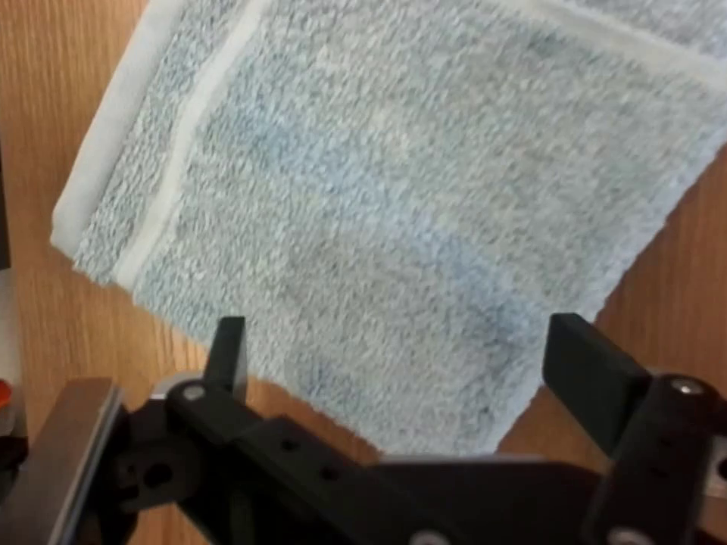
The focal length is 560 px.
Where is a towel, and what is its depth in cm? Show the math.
Position in the image: (366, 189)
Opposite edges: (52, 227), (662, 227)
Apparent size = 662 - 52 = 610 px
Actual size ≈ 21.6 cm
Depth = focal length · actual size / apparent size = 560 · 21.6 / 610 = 19.8 cm
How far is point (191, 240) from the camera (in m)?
0.210
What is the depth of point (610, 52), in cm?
17.4
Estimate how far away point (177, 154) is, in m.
0.205
